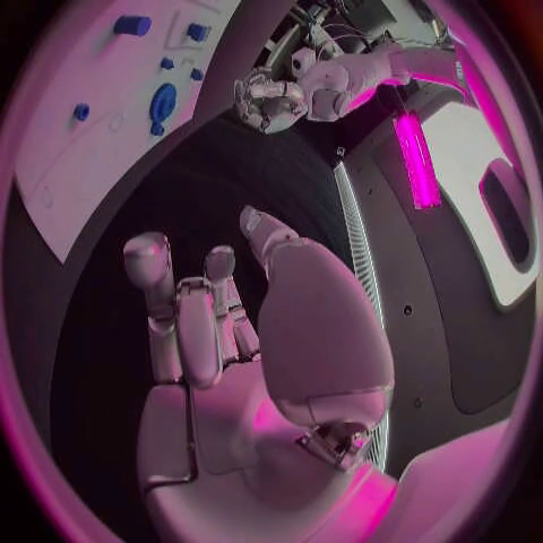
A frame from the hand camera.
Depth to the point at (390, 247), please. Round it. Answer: 1.2 m
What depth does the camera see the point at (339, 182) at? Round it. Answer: 2.4 m
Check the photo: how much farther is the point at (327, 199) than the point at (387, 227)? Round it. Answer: 0.4 m
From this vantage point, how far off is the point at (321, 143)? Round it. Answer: 2.6 m
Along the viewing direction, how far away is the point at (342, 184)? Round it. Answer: 2.3 m
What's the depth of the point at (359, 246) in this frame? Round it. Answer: 1.6 m
